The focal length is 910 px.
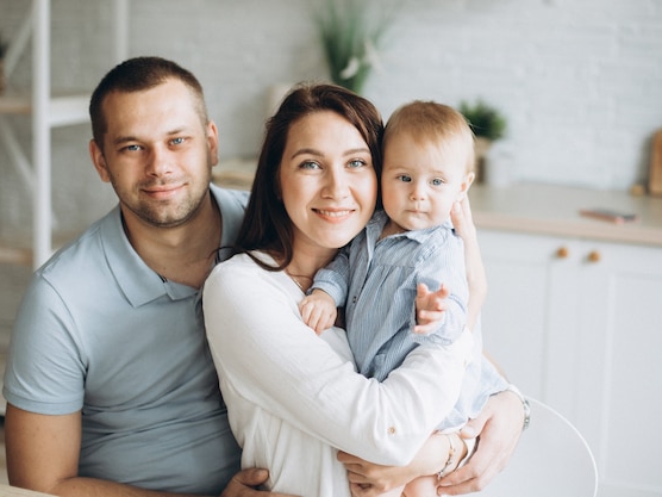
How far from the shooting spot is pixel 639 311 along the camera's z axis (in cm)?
299

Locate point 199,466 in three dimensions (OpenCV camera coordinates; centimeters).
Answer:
(-28, 46, 191)

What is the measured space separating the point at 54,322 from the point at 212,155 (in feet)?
1.68

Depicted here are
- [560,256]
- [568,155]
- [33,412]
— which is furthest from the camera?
[568,155]

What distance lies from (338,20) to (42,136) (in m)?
1.29

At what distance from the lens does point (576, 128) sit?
3568 mm

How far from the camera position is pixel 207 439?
1923mm

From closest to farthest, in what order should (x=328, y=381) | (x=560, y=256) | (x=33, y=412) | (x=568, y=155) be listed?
(x=328, y=381) < (x=33, y=412) < (x=560, y=256) < (x=568, y=155)

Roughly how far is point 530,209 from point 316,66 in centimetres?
122

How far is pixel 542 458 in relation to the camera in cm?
182

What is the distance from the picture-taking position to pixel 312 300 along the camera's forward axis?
168cm

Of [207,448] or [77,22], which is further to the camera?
[77,22]

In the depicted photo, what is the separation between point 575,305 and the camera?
3052 millimetres

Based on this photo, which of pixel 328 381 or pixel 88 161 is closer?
pixel 328 381

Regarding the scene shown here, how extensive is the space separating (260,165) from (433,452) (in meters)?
0.65

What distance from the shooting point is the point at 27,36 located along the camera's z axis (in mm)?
3836

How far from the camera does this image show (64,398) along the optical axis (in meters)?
1.83

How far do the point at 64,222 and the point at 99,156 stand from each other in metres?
2.41

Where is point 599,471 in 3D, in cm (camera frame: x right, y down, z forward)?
(91, 76, 311)

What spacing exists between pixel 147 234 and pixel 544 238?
155 centimetres

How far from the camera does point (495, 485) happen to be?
72.6 inches

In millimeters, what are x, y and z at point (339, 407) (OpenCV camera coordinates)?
(15, 264, 1520)
